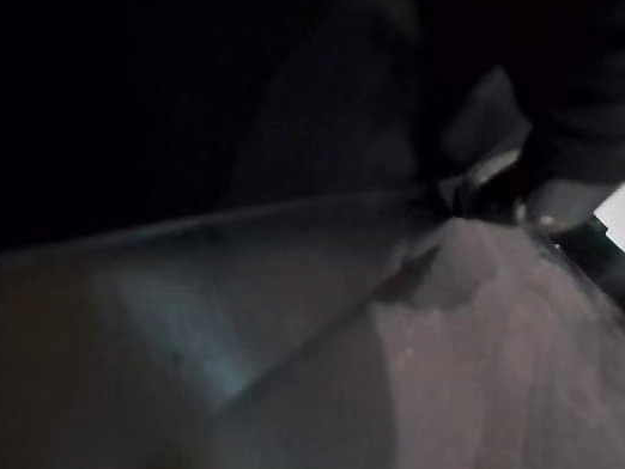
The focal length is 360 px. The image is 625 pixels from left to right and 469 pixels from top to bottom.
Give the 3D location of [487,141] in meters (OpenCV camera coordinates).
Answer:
(0.045, -0.024, 0.091)

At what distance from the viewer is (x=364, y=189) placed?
0.080 meters

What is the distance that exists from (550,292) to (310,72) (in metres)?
0.084

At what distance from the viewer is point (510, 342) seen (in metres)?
0.076

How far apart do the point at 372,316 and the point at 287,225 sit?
0.83 inches

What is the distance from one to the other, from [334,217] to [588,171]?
43mm

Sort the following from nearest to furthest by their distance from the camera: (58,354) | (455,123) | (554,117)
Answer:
(58,354) → (554,117) → (455,123)

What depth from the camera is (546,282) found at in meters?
0.097

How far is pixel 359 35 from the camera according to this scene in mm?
65

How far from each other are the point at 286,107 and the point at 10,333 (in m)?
0.057

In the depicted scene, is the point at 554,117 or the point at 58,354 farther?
the point at 554,117

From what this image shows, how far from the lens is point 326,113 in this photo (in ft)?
0.249

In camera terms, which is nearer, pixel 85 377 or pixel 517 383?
pixel 85 377

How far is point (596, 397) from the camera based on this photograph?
0.266ft

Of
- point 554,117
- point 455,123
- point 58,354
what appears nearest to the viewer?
point 58,354

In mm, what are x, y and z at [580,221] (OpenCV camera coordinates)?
(52, -2, 68)

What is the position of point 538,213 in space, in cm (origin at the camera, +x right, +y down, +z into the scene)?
(4.7, -0.4, 7.4)

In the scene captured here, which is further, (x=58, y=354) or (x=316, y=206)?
(x=316, y=206)

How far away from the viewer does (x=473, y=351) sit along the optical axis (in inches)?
2.67

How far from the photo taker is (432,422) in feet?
0.179

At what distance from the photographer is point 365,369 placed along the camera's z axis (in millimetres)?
54

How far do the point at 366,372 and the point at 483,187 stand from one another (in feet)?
0.209
